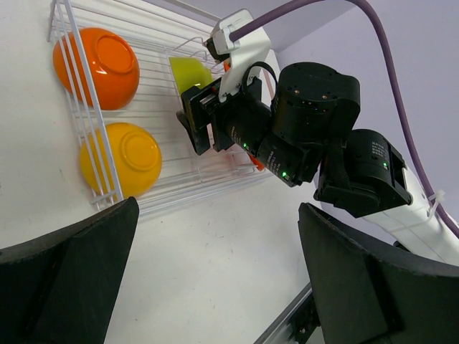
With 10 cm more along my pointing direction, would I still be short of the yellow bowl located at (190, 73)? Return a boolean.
true

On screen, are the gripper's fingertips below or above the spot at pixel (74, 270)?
above

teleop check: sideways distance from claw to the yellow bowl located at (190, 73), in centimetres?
left 5.0

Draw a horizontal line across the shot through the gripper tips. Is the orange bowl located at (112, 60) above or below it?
above

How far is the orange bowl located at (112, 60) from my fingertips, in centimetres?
31.5

